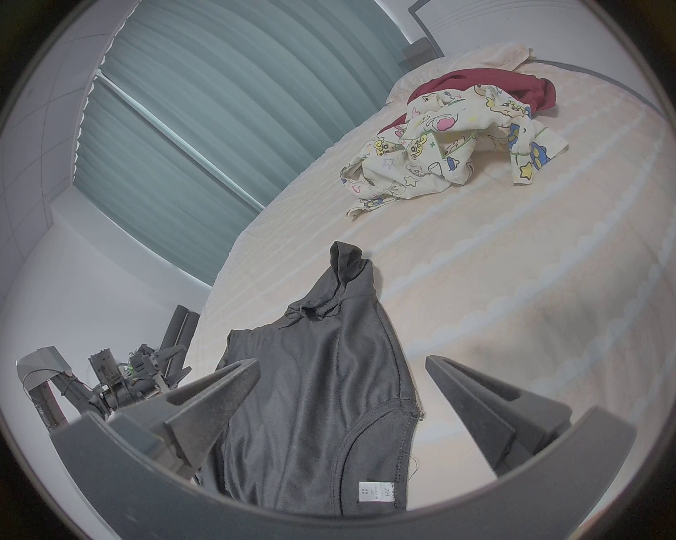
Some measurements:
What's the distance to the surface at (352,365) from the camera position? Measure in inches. I'd say 7.3 inches.
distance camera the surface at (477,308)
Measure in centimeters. It's about 13.8 centimeters away.
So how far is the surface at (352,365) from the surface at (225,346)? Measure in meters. I'd say 0.452 meters.
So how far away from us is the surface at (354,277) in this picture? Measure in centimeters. Estimated at 25.2 centimeters.
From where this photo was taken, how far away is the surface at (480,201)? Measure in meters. The depth is 0.184 meters.
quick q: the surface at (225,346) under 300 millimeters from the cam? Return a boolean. False
